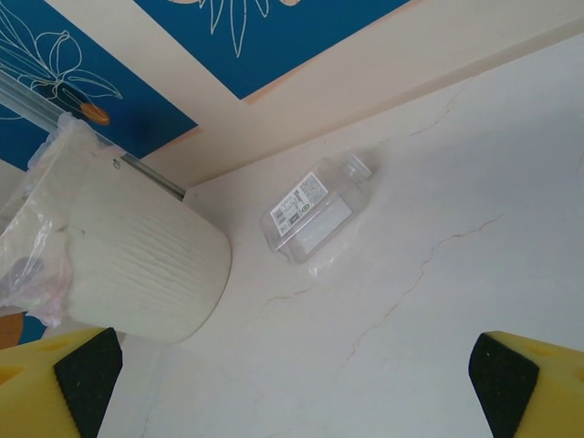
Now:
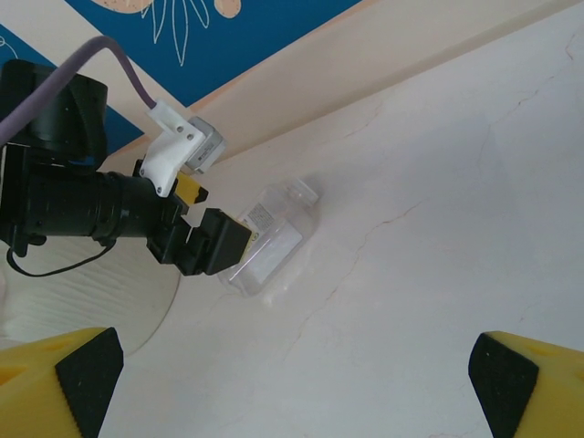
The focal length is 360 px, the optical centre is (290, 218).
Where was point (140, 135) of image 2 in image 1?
[193, 127]
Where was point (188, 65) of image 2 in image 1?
[244, 56]
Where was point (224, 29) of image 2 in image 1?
[284, 18]
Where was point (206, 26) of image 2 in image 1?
[265, 15]
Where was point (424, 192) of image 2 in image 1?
[504, 204]
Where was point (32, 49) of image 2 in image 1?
[94, 42]
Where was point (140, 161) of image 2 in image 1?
moved
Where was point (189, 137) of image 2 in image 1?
moved
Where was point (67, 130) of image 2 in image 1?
moved
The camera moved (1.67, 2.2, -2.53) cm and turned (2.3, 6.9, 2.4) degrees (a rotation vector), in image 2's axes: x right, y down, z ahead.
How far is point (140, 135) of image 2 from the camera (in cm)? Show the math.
In image 1: (193, 127)
Lens distortion: small
Corrected for the turn = (193, 127) rotated by (-2.3, -6.9, -2.4) degrees = (142, 144)
Shift in y = 144 - 135 = 9 px, too small to triangulate
Estimated depth ~ 69.3 cm
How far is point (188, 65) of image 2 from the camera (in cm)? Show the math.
In image 1: (244, 56)
Lens distortion: small
Corrected for the turn = (244, 56) rotated by (-2.3, -6.9, -2.4) degrees = (194, 72)
Shift in y = 72 - 65 = 7 px, too small to triangulate
Estimated depth ~ 54.2 cm
